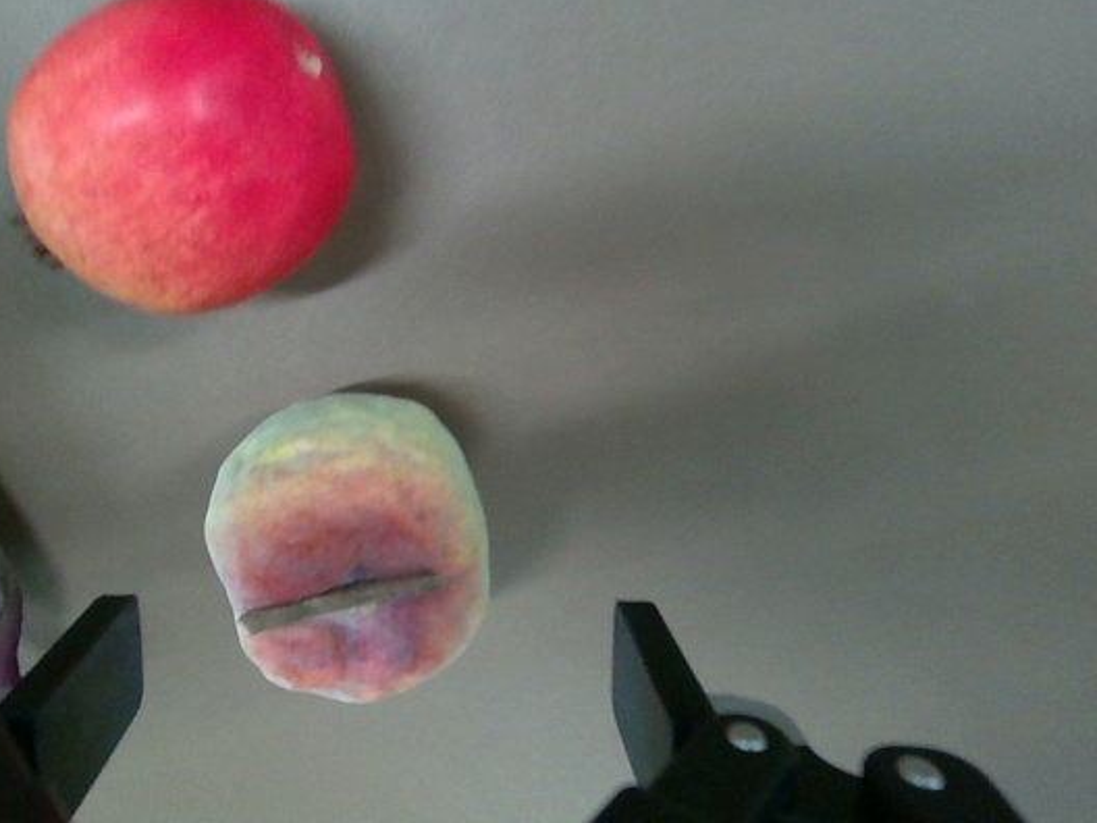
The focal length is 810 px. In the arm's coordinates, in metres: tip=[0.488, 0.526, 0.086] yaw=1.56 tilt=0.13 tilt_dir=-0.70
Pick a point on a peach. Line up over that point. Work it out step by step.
Peach: at (345, 531)
Where the gripper would land: (398, 561)
Gap right in the picture ≈ -0.012 m
Gap up in the picture ≈ 0.009 m
Picture right, in the arm's axes = (cos(yaw), sin(yaw)) = (cos(1.56), sin(1.56)) = (0.011, 1.000)
Picture up, in the arm's axes = (-sin(yaw), cos(yaw)) = (-1.000, 0.011)
Move = gap right × picture right + gap up × picture up = -0.012 × (0.011, 1.000) + 0.009 × (-1.000, 0.011) = (-0.009, -0.012) m
New position = tip + move = (0.488, 0.526) + (-0.009, -0.012) = (0.479, 0.514) m
Distance to move = √((-0.009)² + (-0.012)²) = 0.015 m
Lined up before moving (within 0.02 m)? 0.015 < 0.02, so yes
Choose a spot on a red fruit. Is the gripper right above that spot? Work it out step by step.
Red fruit: at (179, 142)
Where the gripper would land: (398, 561)
Gap right in the picture ≈ -0.040 m
Gap up in the picture ≈ 0.096 m
Picture right, in the arm's axes = (cos(yaw), sin(yaw)) = (cos(1.56), sin(1.56)) = (0.011, 1.000)
Picture up, in the arm's axes = (-sin(yaw), cos(yaw)) = (-1.000, 0.011)
Move = gap right × picture right + gap up × picture up = -0.040 × (0.011, 1.000) + 0.096 × (-1.000, 0.011) = (-0.096, -0.039) m
New position = tip + move = (0.488, 0.526) + (-0.096, -0.039) = (0.392, 0.487) m
Distance to move = √((-0.096)² + (-0.039)²) = 0.104 m
Lined up (within 0.02 m)? 0.104 ≥ 0.02, so no
